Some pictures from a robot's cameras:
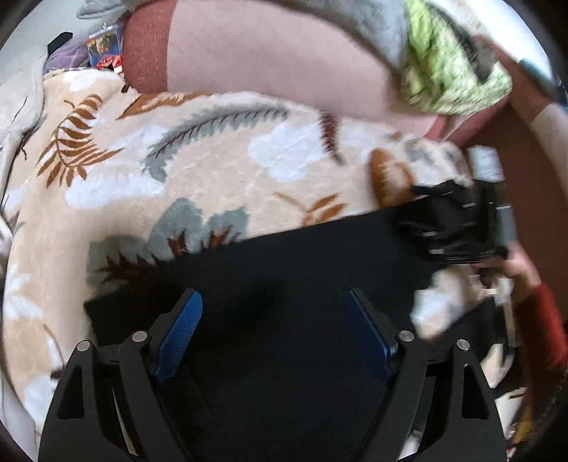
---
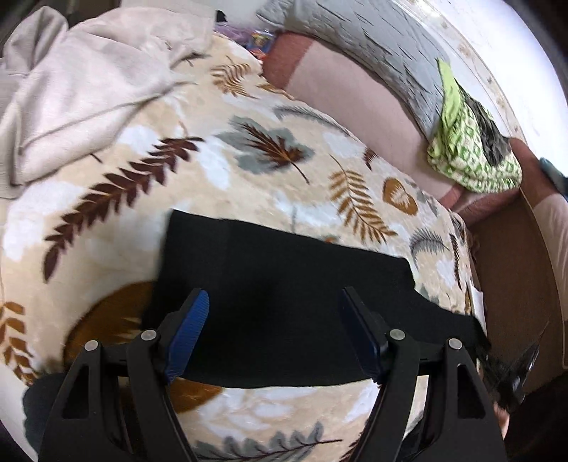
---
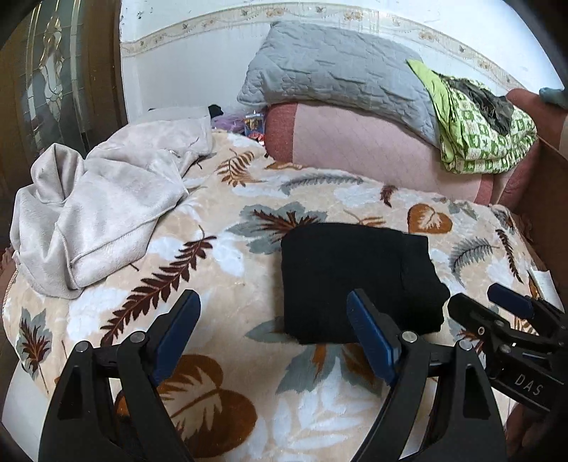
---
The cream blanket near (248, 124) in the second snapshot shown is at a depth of 30.1 centimeters.
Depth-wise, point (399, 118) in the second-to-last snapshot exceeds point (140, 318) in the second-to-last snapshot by 33.6 centimeters.
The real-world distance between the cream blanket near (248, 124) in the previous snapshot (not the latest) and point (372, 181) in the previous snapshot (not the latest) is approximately 26.8 centimeters.
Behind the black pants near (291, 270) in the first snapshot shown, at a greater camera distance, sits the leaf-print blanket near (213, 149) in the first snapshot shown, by 4.1 centimeters.
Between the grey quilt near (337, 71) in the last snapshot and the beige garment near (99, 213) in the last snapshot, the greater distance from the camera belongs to the grey quilt.
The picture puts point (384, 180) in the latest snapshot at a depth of 54.6 centimeters.
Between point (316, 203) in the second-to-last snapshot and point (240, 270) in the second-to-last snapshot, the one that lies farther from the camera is point (316, 203) in the second-to-last snapshot.
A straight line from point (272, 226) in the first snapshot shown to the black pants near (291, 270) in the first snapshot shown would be 4.7 centimeters long.
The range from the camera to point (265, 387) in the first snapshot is 13.1 centimeters.
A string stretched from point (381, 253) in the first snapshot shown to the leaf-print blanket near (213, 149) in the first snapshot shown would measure 21.1 centimeters.
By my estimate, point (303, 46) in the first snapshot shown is 25.9 centimeters from the camera.
